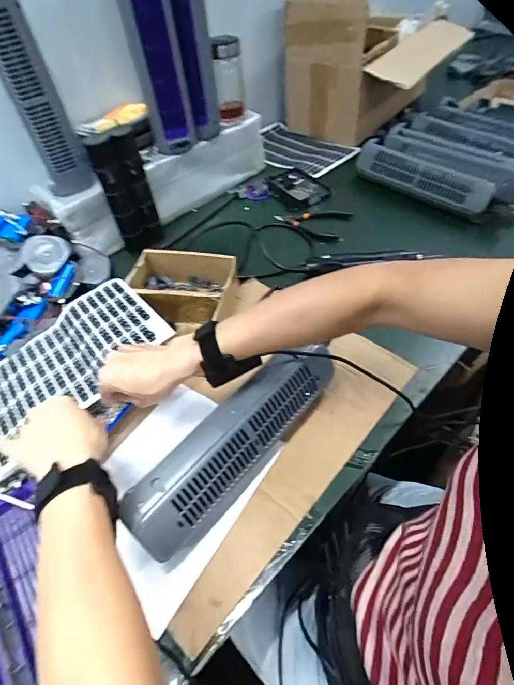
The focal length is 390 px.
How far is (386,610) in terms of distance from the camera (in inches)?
16.32

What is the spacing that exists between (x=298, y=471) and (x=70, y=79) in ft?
2.997

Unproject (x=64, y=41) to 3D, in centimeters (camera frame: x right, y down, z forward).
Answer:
(-37.0, -58.0, 74.5)

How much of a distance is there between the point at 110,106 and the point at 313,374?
780 millimetres

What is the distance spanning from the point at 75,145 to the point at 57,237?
0.523 feet

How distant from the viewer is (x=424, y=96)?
4.181 ft

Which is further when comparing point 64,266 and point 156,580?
point 64,266

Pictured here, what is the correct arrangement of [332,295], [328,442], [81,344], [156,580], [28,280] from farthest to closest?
[28,280], [81,344], [328,442], [156,580], [332,295]

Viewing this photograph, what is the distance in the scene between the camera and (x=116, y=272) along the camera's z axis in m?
0.758

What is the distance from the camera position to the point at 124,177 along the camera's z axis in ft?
2.295

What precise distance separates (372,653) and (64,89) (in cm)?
112.0

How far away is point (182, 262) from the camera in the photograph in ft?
2.185

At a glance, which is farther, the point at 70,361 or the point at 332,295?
the point at 70,361

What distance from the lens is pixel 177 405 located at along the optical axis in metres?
0.534

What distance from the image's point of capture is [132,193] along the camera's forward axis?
2.382ft

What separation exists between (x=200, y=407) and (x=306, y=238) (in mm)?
416

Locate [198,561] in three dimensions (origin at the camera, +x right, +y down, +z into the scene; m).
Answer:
(-0.063, 0.235, 0.414)

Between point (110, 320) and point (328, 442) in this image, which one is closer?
point (328, 442)

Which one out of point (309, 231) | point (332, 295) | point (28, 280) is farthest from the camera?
point (309, 231)

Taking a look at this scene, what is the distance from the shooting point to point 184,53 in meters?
0.700

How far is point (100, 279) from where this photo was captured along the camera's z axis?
2.360ft

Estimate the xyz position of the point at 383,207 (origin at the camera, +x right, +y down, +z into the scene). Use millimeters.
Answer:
(268, -284, 816)

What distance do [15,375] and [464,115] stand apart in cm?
110.5
